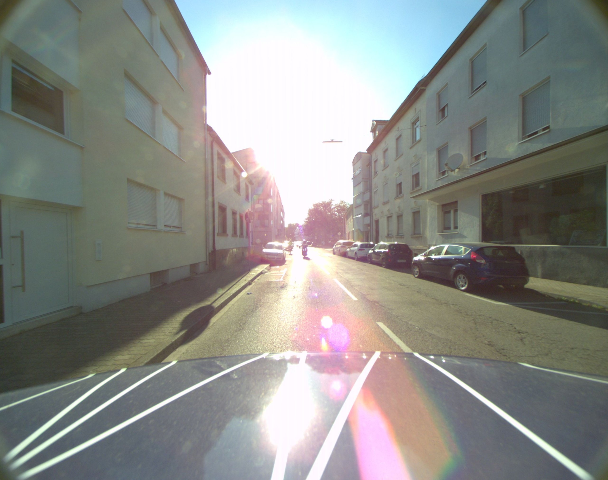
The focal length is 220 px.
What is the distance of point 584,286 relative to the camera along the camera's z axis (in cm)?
624

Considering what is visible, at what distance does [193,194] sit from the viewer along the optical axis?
9225mm

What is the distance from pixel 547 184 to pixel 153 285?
13420 mm

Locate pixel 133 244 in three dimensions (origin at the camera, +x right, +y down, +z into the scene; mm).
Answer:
(-4540, 139, 5811)

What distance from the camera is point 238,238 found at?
1579 centimetres

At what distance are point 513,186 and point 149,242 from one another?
12950mm

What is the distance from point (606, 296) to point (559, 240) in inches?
79.7

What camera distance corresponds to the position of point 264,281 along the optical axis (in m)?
9.19

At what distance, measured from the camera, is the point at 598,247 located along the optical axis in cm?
613

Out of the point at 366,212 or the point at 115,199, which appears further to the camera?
the point at 366,212

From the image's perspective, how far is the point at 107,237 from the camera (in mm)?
5015

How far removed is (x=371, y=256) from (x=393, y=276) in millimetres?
3290

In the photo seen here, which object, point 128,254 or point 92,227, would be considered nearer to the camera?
point 92,227

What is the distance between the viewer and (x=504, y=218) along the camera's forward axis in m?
9.30

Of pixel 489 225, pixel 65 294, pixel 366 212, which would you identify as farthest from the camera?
pixel 366 212

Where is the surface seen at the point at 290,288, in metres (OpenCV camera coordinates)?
(-0.47, 1.74, 7.67)

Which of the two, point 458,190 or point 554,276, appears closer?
point 554,276

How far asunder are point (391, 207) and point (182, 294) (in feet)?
57.5

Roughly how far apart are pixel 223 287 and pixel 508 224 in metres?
11.7

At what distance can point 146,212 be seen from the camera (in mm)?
6509

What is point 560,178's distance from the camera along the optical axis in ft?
22.5

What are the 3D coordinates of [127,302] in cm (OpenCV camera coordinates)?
(-454, 162, 559)

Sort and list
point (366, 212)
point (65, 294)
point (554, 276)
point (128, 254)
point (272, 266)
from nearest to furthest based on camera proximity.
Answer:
point (65, 294)
point (128, 254)
point (554, 276)
point (272, 266)
point (366, 212)
